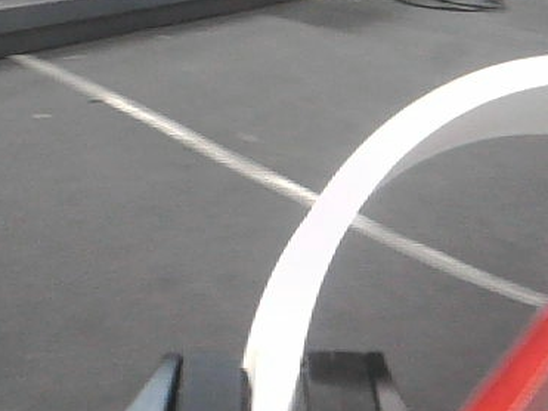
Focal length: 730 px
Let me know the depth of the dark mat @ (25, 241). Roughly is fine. 28 in.
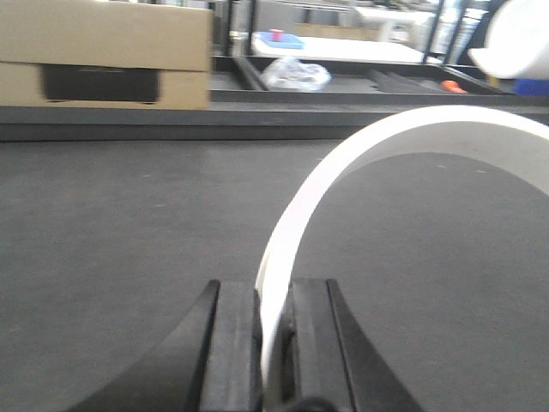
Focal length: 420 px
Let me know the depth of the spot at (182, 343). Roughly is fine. 3 in.
